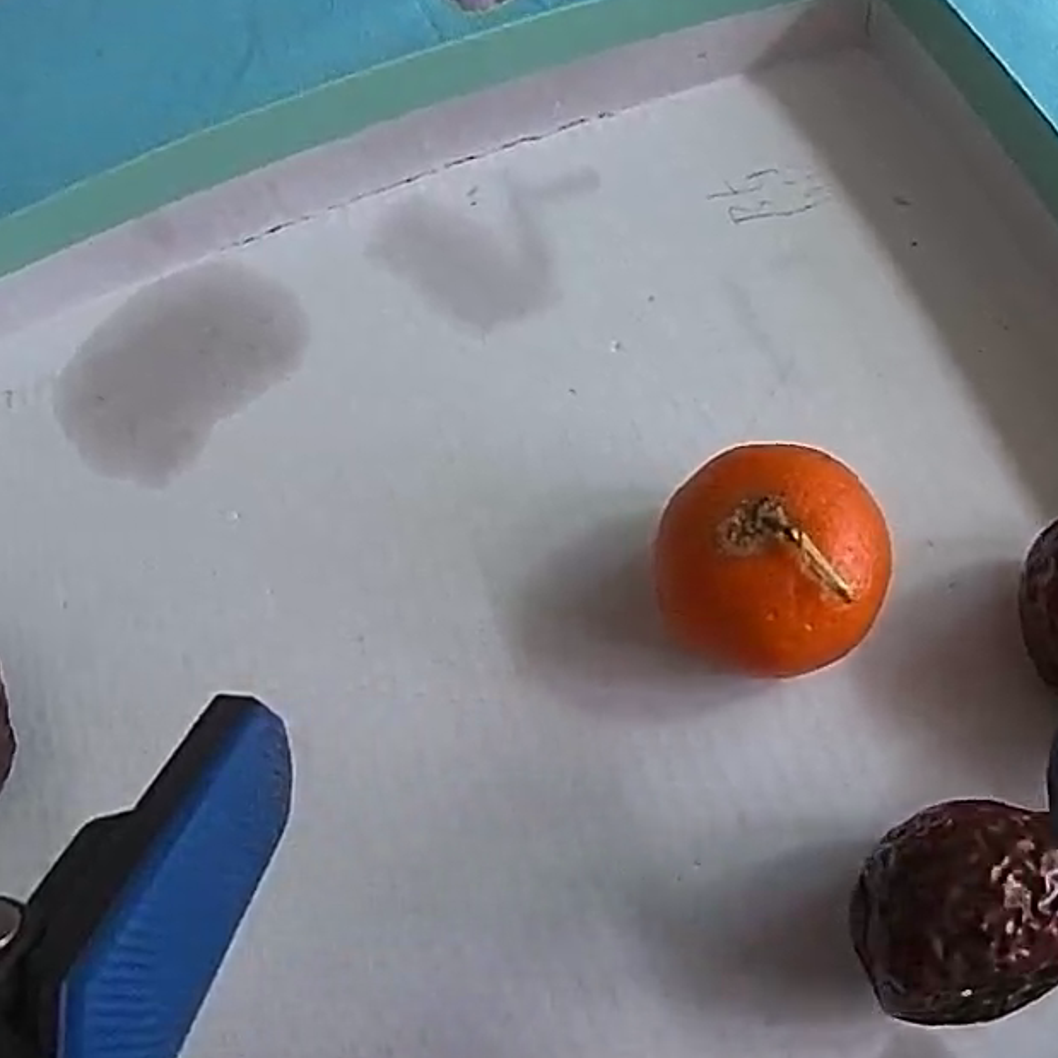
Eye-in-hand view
> If you cropped rows off the bottom of the photo one at a time, which of the small orange at (775,558) or the wrinkled dark-brown fruit at (975,920) would disappear first?
the wrinkled dark-brown fruit
> In a left-right mirrored copy of the photo, which side of the small orange at (775,558) is the wrinkled dark-brown fruit at (975,920) on, right or left?
left
> To bring the small orange at (775,558) toward the wrinkled dark-brown fruit at (975,920), should the gripper drag it rightward in the image?
yes
> If the tray at (329,411) were dragged vertically to the bottom of the photo, would the bottom-right quarter contain it?
no
> In a top-bottom mirrored copy of this photo, which side shows the tray at (329,411), right or left?
left
